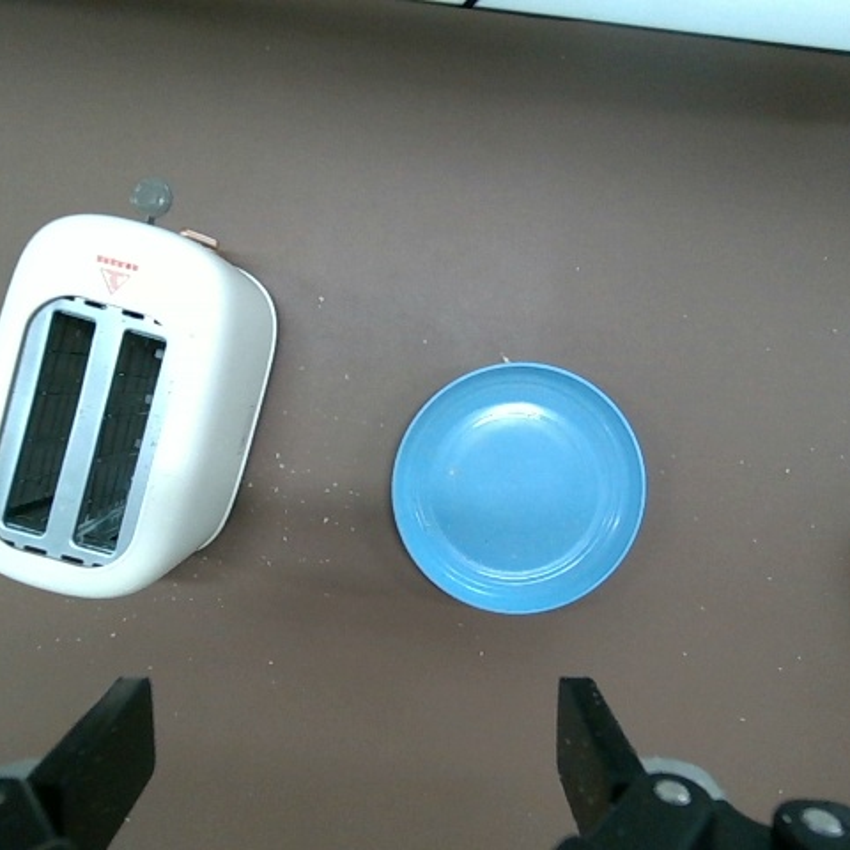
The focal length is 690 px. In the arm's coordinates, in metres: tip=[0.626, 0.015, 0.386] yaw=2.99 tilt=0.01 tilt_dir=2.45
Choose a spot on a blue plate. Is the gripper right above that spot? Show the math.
Blue plate: at (519, 486)
Where the gripper would land: (386, 465)
Gap right in the picture ≈ 0.108 m
Gap up in the picture ≈ -0.018 m
Picture right, in the arm's axes = (cos(yaw), sin(yaw)) = (cos(2.99), sin(2.99)) = (-0.989, 0.151)
Picture up, in the arm's axes = (-sin(yaw), cos(yaw)) = (-0.151, -0.989)
Move = gap right × picture right + gap up × picture up = 0.108 × (-0.989, 0.151) + (-0.018) × (-0.151, -0.989) = (-0.104, 0.034) m
New position = tip + move = (0.626, 0.015) + (-0.104, 0.034) = (0.522, 0.049) m
Length of the move = √((-0.104)² + 0.034²) = 0.109 m
Lined up (within 0.02 m)? 0.109 ≥ 0.02, so no
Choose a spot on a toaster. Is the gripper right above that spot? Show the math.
Toaster: at (114, 406)
Where the gripper would land: (386, 465)
Gap right in the picture ≈ -0.159 m
Gap up in the picture ≈ 0.059 m
Picture right, in the arm's axes = (cos(yaw), sin(yaw)) = (cos(2.99), sin(2.99)) = (-0.989, 0.151)
Picture up, in the arm's axes = (-sin(yaw), cos(yaw)) = (-0.151, -0.989)
Move = gap right × picture right + gap up × picture up = -0.159 × (-0.989, 0.151) + 0.059 × (-0.151, -0.989) = (0.148, -0.082) m
New position = tip + move = (0.626, 0.015) + (0.148, -0.082) = (0.774, -0.067) m
Length of the move = √(0.148² + (-0.082)²) = 0.169 m
Lined up (within 0.02 m)? 0.169 ≥ 0.02, so no
